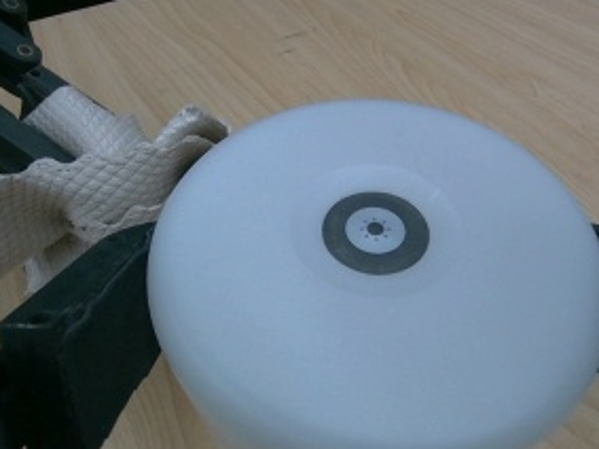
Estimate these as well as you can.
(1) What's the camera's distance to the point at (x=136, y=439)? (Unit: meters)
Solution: about 0.178 meters
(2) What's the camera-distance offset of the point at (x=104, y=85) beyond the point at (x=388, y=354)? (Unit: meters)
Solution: about 0.273 meters
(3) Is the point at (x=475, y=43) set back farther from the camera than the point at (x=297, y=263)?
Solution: yes
